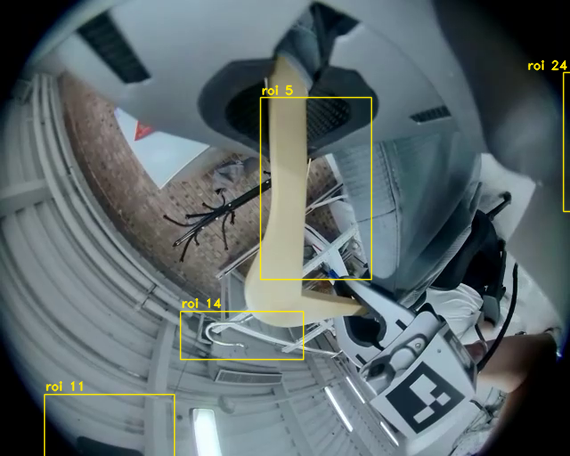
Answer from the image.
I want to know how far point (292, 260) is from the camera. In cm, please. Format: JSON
{"result_cm": 10.5}
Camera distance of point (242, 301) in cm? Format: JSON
{"result_cm": 110.5}
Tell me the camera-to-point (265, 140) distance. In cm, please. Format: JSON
{"result_cm": 8.2}
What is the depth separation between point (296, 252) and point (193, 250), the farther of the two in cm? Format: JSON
{"result_cm": 106.9}
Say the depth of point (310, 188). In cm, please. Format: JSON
{"result_cm": 133.0}
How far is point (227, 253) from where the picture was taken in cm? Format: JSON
{"result_cm": 129.9}
